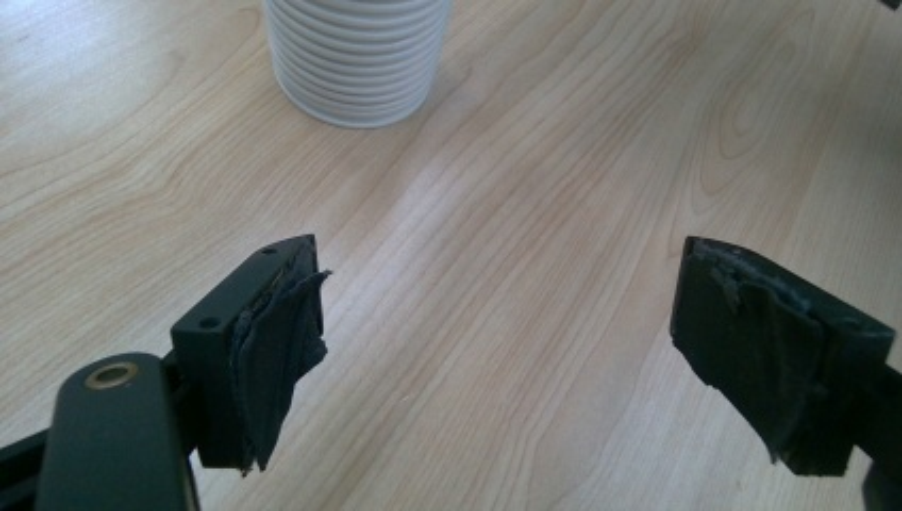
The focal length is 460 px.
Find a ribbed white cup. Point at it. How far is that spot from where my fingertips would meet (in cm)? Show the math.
Where the fingertips would meet: pixel (492, 264), depth ≈ 11.2 cm
Ribbed white cup: pixel (356, 47), depth ≈ 16.1 cm
Forward = object depth − fingertip depth = 16.1 − 11.2 = 4.9 cm
Right of the fingertips ≈ -4.3 cm
Down from the fingertips ≈ -7.5 cm
Distance = √(forward² + right² + down²) = √(4.9² + (-4.3)² + (-7.5)²) = 9.9 cm
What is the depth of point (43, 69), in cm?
18.1
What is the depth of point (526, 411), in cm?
16.8
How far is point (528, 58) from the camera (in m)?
0.240
